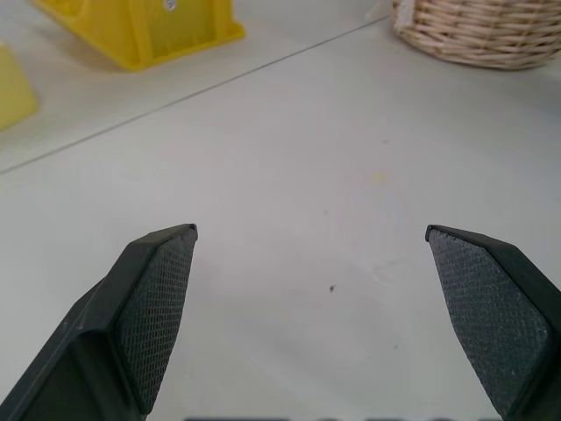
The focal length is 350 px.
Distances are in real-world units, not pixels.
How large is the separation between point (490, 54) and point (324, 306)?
323mm

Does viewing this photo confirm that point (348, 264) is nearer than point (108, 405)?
No

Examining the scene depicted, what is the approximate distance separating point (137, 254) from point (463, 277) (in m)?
0.077

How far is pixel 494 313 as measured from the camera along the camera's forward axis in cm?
7.2

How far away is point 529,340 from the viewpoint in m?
0.062

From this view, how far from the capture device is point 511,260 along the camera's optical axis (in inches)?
2.85

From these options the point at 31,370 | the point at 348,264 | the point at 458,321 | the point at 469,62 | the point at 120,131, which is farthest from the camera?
the point at 469,62

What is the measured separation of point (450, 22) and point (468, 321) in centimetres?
34.5

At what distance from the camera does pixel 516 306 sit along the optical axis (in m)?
0.065

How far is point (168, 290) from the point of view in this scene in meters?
0.081

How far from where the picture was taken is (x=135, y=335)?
6.4cm

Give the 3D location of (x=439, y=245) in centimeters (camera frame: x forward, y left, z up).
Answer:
(9.7, -4.4, -1.0)

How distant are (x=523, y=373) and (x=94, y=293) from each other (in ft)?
0.270

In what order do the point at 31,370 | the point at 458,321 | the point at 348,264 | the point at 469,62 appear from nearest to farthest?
the point at 31,370
the point at 458,321
the point at 348,264
the point at 469,62

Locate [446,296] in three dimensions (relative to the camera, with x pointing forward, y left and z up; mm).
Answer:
(96, -46, -24)

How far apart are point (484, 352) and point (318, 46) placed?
35.4 centimetres

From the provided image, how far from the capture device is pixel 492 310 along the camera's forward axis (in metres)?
0.073

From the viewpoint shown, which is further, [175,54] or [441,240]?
[175,54]

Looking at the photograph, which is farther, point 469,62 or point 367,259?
point 469,62

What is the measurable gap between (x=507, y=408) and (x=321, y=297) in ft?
0.303

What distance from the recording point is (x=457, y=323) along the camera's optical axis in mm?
89

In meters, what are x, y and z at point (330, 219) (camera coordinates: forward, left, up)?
(0.193, -0.027, -0.005)

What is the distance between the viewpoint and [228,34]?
0.362m
